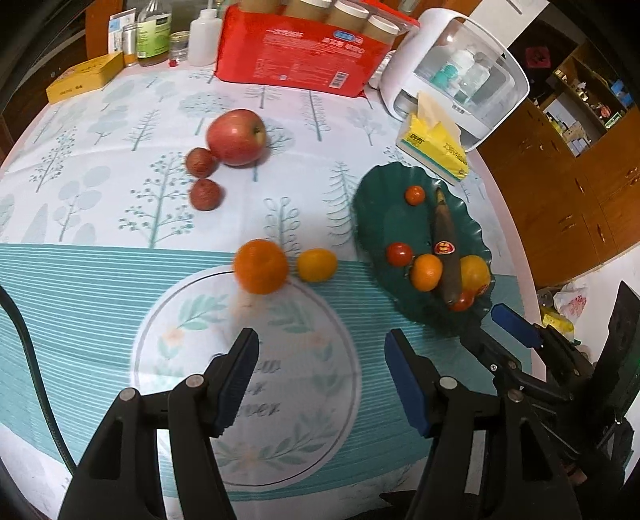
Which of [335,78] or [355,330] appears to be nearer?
[355,330]

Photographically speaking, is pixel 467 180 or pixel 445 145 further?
pixel 467 180

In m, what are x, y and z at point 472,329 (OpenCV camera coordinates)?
(0.108, 0.041, 0.145)

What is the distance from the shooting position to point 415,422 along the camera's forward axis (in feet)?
0.22

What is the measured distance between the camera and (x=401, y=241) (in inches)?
11.08

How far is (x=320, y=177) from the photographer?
283mm

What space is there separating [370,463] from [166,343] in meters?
0.22

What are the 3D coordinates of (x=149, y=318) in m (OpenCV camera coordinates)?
(-0.141, 0.039, 0.168)

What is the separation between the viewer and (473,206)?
1.295 feet

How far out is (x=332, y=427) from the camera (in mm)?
186

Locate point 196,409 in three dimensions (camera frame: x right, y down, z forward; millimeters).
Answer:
(-38, 43, 61)

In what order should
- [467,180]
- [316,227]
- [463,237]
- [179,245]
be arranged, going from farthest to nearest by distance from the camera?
[467,180]
[463,237]
[316,227]
[179,245]

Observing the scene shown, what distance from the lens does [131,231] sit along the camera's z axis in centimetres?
18.5

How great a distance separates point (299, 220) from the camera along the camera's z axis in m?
0.25

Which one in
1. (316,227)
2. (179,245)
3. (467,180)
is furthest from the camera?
(467,180)

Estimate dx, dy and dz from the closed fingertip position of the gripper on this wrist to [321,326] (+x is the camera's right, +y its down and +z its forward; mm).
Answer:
(3, 15, 88)

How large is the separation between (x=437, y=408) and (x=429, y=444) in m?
0.22

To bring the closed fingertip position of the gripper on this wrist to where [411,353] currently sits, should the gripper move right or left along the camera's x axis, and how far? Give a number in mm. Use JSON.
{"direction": "right", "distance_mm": 39}

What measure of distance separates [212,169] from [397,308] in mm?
248

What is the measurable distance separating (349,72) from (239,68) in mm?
189

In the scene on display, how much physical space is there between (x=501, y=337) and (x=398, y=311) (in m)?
0.22

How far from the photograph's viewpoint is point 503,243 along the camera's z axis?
0.40 metres

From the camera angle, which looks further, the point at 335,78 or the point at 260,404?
the point at 335,78

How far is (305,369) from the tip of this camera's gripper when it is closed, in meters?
0.09

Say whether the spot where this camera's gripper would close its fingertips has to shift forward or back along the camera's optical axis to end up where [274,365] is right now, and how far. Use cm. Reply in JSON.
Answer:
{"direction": "forward", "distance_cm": 6.1}

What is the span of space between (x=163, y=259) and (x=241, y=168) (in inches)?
5.22

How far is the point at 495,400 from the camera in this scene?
64mm
